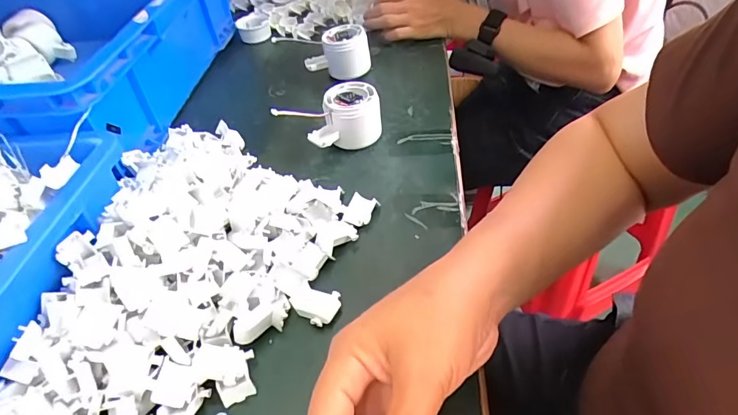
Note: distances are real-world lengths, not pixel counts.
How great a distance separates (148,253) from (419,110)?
0.33m

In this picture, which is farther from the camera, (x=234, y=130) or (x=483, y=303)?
(x=234, y=130)

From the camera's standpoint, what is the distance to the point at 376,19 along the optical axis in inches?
25.78

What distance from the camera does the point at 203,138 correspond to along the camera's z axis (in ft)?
1.58

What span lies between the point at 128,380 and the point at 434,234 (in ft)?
0.81

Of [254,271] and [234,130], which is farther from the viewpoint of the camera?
[234,130]

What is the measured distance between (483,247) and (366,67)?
1.400 feet

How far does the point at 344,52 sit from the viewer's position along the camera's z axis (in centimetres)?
57.0

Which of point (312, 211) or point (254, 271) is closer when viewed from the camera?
point (254, 271)

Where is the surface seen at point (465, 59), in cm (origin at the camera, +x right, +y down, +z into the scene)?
(13.5, -20.8, 62.9)

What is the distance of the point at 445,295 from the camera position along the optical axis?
0.23 metres

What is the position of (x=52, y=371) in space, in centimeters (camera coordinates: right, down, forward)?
(-19.4, 10.0, 27.3)

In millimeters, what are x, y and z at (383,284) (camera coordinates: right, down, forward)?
(12, 64, 371)

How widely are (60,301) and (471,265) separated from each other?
27.9cm

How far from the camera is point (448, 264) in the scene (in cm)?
25.1

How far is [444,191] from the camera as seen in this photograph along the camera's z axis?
0.42m

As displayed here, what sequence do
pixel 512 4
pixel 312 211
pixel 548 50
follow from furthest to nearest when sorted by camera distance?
pixel 512 4 → pixel 548 50 → pixel 312 211

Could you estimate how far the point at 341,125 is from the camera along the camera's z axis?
0.46m

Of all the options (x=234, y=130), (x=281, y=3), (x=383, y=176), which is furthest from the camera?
(x=281, y=3)

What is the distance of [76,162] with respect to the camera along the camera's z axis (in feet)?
1.24

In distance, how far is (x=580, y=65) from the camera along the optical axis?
570mm

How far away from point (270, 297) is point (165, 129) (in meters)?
0.29

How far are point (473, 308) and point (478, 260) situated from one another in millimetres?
29
